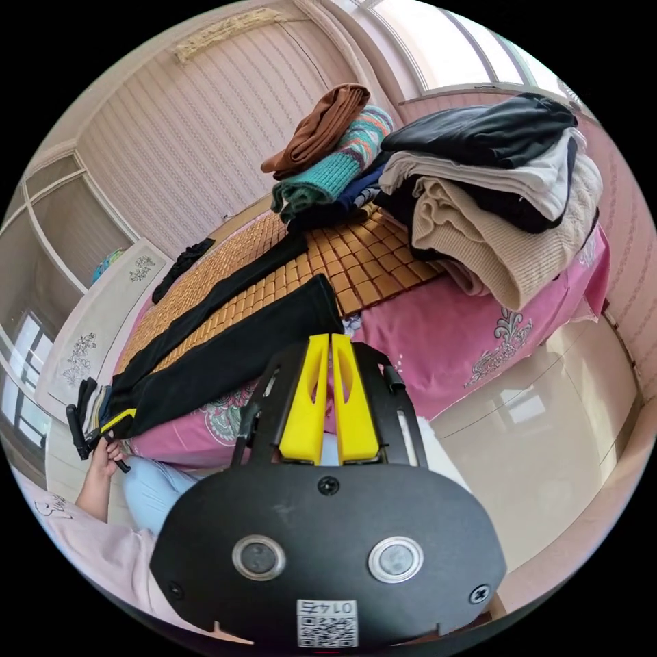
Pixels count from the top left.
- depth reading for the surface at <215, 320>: 40.4 cm
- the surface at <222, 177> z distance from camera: 138.7 cm
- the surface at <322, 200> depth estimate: 33.8 cm
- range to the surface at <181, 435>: 28.3 cm
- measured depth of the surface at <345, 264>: 31.5 cm
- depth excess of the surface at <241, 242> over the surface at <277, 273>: 34.5 cm
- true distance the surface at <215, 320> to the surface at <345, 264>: 31.7 cm
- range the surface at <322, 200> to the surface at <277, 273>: 18.2 cm
